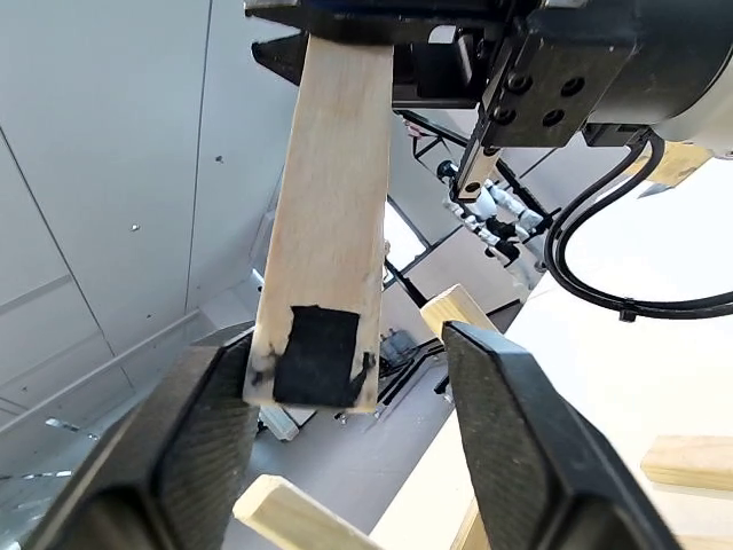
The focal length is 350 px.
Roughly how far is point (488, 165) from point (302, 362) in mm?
120

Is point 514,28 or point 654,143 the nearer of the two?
point 514,28

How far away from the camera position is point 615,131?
5.92 inches

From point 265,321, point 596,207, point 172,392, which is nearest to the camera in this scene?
point 172,392

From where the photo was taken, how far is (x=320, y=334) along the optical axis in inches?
3.35

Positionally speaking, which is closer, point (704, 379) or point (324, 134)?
point (324, 134)

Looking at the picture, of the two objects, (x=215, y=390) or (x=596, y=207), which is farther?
(x=596, y=207)

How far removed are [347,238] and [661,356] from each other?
462mm

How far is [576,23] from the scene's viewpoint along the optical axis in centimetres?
9.2

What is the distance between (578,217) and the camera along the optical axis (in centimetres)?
21.7

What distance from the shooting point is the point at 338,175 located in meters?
0.093

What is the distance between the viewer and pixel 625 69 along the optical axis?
0.352 ft

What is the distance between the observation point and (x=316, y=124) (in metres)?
0.097

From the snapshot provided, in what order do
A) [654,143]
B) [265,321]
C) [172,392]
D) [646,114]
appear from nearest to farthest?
[172,392]
[265,321]
[646,114]
[654,143]

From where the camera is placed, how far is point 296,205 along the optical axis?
96mm

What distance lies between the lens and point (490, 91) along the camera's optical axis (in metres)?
0.114

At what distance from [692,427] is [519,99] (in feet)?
1.148

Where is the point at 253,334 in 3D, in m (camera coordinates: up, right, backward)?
(-0.008, -0.027, -0.084)

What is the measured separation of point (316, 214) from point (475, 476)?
76 millimetres

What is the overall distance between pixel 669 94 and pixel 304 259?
0.133 metres

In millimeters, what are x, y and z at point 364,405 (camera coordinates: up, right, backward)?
(-25, 0, -83)

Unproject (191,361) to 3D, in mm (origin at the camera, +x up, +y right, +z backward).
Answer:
(-12, -35, -70)

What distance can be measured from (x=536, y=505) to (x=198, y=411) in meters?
0.059
